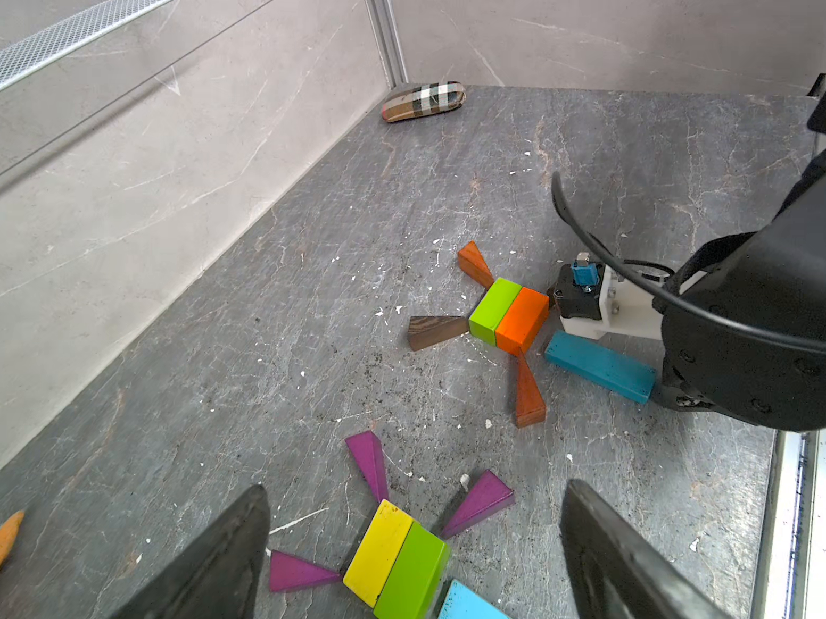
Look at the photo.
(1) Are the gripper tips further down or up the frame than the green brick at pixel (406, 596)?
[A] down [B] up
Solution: [B]
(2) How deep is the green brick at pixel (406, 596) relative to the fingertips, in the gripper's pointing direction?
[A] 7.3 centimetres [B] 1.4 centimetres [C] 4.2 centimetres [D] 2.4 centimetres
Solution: [A]
